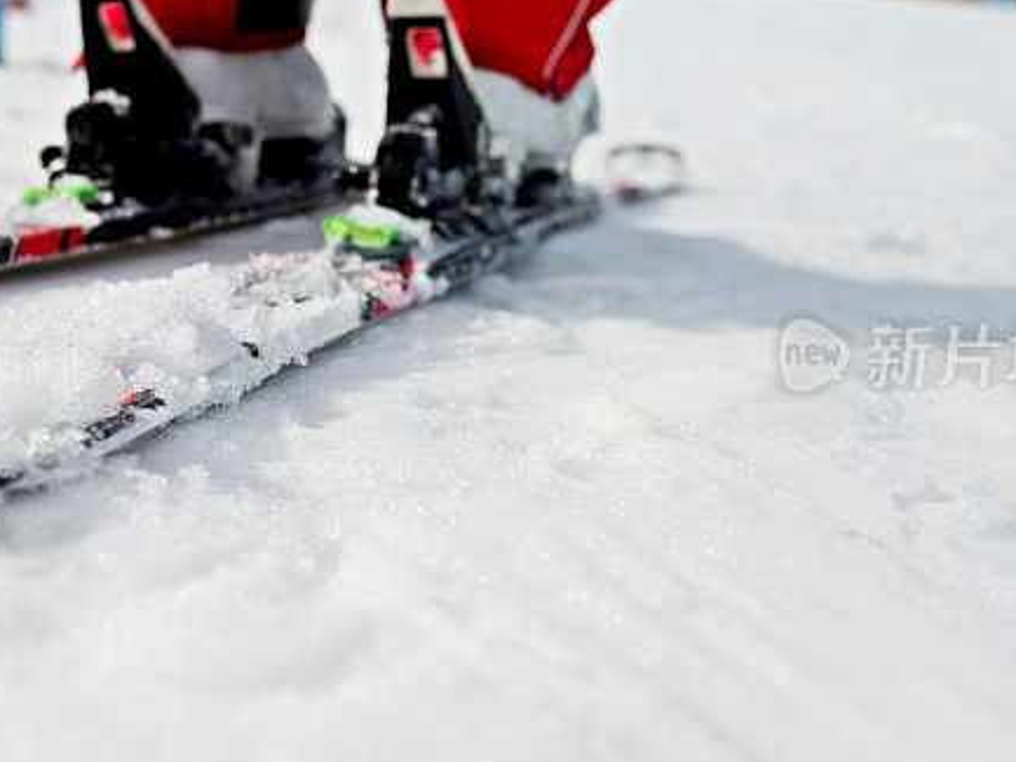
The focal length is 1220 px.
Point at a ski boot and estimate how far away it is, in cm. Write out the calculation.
Location: (174, 120)
Endpoints: (87, 87), (341, 158)
Apparent size = sqrt((341 - 87)^2 + (158 - 87)^2) = 264 px
Actual size: about 25.0 cm
Depth = focal length * actual size / apparent size = 1220 * 25.0 / 264 = 115.5 cm
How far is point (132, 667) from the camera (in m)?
0.481
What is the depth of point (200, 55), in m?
1.181
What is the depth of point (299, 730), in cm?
45.7
